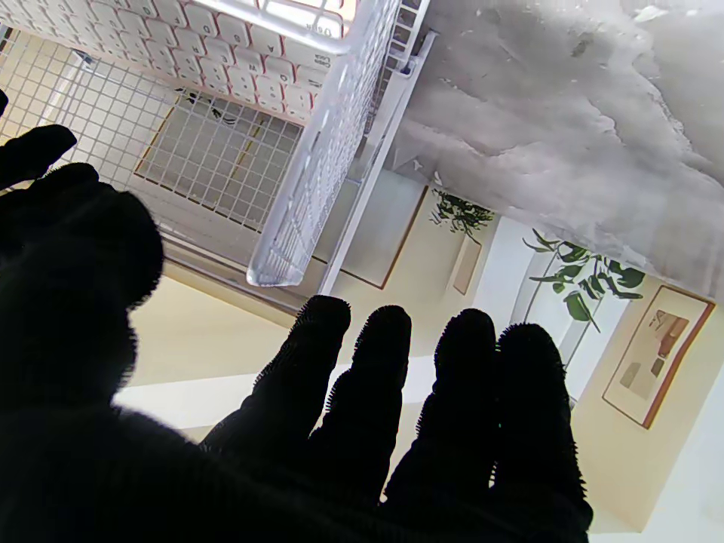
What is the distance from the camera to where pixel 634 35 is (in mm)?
193

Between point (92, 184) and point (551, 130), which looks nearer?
point (92, 184)

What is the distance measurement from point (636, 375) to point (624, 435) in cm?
7.3

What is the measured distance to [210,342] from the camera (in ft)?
1.521

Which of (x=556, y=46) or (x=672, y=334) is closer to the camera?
(x=556, y=46)

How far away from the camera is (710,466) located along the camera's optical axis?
1.626 ft

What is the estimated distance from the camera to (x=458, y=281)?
0.506 m

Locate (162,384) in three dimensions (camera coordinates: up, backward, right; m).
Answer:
(-0.129, -0.450, -0.229)

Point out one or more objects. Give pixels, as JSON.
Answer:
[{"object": "white wire drawer", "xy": [305, 204]}]

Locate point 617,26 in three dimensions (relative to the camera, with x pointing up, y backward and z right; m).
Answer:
(0.107, -0.192, 0.111)

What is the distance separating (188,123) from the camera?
1.679ft

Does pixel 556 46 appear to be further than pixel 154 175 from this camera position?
No

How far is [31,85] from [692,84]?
679mm

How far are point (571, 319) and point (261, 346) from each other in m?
0.382

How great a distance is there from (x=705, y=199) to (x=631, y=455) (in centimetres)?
35.0

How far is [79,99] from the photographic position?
50.8 cm

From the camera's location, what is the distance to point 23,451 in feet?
0.148

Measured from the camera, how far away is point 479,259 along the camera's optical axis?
20.50 inches
